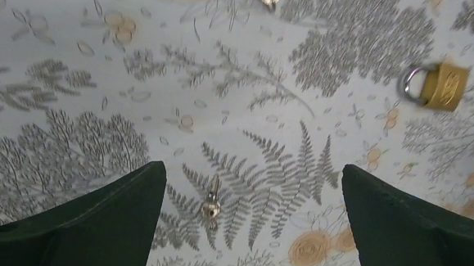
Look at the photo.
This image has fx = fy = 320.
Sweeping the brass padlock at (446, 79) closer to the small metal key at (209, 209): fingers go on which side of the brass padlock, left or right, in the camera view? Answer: right
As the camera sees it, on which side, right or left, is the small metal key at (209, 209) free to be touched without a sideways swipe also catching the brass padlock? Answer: left
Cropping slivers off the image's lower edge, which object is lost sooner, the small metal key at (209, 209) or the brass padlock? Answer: the small metal key
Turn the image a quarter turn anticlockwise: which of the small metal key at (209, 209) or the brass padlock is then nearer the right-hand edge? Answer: the small metal key
